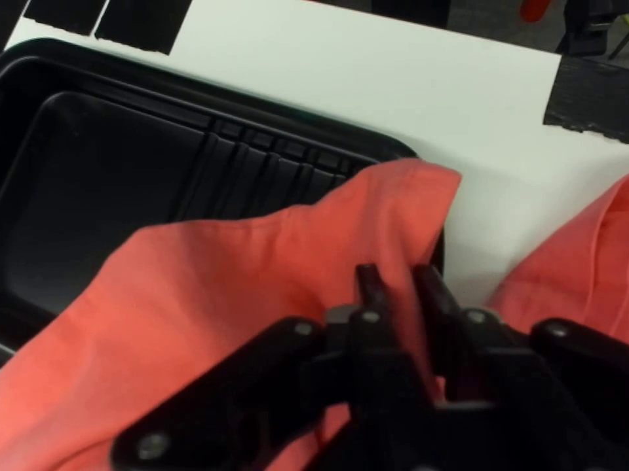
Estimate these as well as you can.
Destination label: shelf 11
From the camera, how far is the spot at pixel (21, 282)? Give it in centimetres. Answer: Looks like 25.0 cm.
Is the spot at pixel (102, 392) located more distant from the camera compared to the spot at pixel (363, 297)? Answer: Yes
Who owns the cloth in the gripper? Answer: Can't tell from the photo
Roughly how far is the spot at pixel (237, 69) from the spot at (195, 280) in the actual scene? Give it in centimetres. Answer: It comes to 12.1 cm.
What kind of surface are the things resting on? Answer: They are on a white surface with pieces of black tape on it.
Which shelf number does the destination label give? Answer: Shelf 11
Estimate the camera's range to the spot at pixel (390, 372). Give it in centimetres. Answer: It's about 9.7 cm away.
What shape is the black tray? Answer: Rectangular with rounded corners
